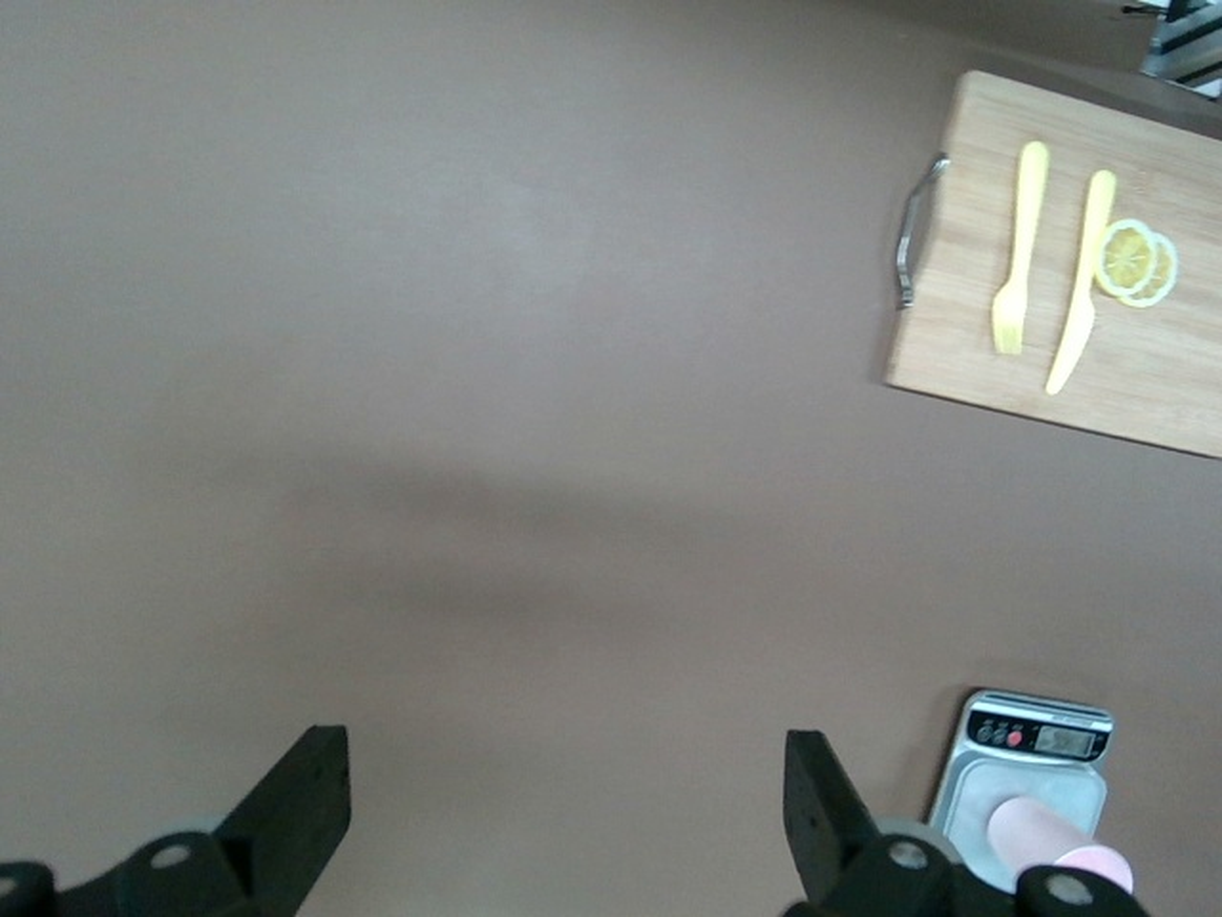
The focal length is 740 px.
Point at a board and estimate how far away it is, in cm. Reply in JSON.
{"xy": [974, 362], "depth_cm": 59.0}
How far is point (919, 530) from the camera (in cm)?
61.3
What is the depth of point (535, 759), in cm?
60.4
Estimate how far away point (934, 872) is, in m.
0.100
